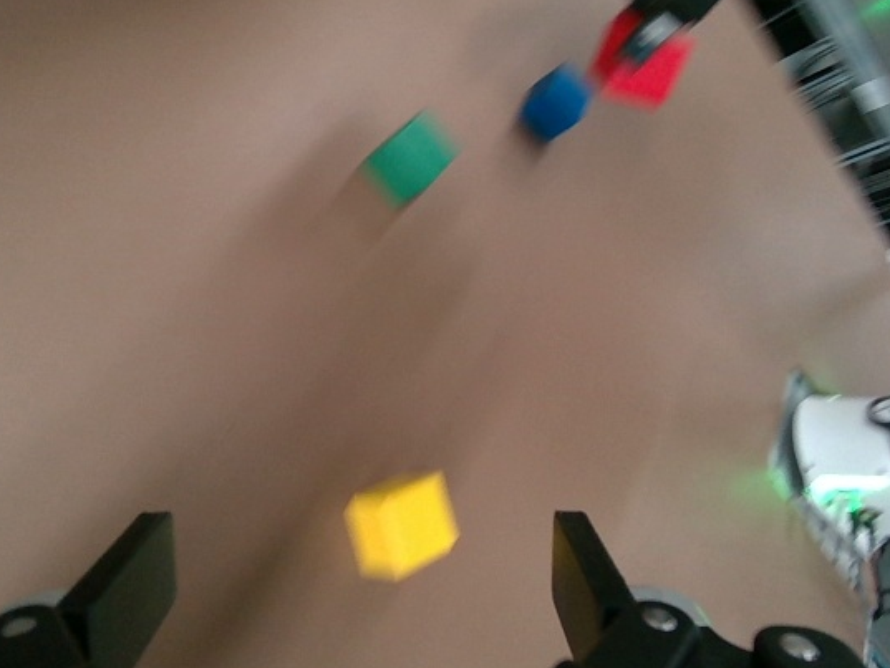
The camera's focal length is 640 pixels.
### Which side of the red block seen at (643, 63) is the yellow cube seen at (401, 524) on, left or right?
Left.

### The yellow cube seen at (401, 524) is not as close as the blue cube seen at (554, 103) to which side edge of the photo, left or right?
Right.

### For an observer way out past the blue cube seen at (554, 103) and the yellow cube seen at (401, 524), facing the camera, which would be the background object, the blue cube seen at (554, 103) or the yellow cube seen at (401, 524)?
The yellow cube.

